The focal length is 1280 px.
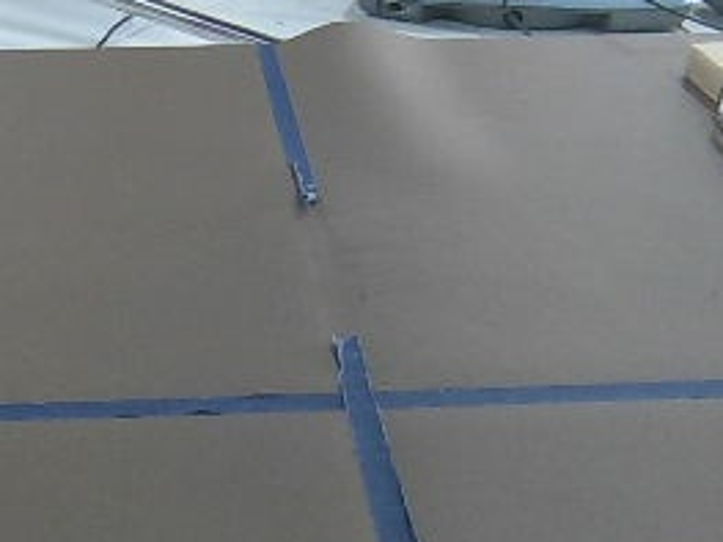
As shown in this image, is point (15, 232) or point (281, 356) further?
point (15, 232)

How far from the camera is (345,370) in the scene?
0.405 metres

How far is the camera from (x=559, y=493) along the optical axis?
348 millimetres

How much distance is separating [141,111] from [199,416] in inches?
11.56

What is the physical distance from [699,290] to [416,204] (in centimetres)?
12.1

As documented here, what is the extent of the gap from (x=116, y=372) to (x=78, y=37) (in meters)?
0.816

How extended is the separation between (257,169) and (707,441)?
0.259 metres

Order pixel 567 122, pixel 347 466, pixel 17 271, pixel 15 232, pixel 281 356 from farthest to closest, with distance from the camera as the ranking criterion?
pixel 567 122, pixel 15 232, pixel 17 271, pixel 281 356, pixel 347 466

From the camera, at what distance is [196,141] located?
596 millimetres

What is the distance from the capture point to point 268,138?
23.69 inches

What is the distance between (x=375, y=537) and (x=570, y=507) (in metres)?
0.054

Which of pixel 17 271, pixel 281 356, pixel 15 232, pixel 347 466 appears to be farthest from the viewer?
pixel 15 232

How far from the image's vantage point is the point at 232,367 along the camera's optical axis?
40.5cm

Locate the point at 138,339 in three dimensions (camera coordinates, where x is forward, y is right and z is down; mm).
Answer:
(420, -74, 23)

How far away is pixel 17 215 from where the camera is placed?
512mm

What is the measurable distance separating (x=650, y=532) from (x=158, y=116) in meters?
0.370

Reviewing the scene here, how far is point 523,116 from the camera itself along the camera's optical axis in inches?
25.11

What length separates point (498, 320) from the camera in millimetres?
441

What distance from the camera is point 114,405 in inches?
14.98

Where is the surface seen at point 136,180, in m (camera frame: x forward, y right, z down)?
(0.551, -0.097, -0.039)

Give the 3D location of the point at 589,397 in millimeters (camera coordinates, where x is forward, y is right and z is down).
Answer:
(395, 69, 39)

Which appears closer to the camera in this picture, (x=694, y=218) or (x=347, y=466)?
(x=347, y=466)
